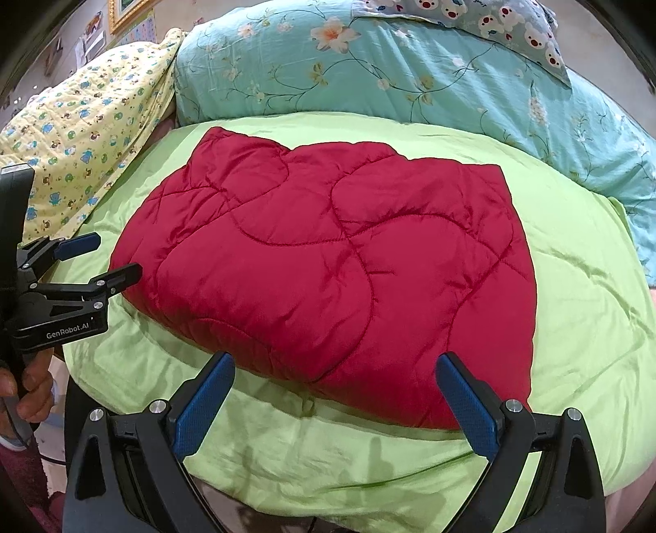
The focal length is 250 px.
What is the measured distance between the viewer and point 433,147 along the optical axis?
0.463 metres

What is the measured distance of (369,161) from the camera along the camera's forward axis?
10.84 inches

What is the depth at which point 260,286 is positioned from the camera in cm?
18.0

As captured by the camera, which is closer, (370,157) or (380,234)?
(380,234)

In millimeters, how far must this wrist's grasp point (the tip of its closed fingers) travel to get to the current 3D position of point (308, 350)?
40

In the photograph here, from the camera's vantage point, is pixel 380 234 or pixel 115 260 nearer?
pixel 380 234

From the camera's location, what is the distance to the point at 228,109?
23.44 inches

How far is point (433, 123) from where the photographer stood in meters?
0.498

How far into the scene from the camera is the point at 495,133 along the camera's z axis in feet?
1.479

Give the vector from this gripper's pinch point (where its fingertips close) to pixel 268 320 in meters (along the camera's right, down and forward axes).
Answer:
(-0.045, -0.009, 0.041)

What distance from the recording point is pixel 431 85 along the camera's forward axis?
424mm

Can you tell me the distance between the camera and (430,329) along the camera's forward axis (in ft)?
0.532

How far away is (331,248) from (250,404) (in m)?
0.172

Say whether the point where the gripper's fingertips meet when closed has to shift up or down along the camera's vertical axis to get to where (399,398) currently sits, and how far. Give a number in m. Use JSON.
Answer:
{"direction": "down", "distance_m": 0.042}

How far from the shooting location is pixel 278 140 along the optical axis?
0.504 meters

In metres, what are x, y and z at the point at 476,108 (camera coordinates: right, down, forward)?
(0.344, -0.412, 0.425)

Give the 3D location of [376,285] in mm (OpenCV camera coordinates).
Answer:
(31, 3, 180)

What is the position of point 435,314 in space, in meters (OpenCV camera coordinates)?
(0.072, 0.024, 0.167)

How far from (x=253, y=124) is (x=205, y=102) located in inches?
9.48

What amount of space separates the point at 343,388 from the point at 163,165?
2.327 ft

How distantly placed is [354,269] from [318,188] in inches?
4.24

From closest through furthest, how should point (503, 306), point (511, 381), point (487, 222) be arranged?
point (511, 381), point (503, 306), point (487, 222)

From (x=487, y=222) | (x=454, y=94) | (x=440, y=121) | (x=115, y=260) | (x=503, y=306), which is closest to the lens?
(x=503, y=306)

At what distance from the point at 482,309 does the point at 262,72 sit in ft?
2.358

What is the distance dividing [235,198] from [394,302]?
0.198 m

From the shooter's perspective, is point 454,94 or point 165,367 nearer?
point 165,367

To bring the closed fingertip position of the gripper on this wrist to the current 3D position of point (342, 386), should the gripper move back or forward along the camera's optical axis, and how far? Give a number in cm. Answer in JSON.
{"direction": "forward", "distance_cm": 3.4}
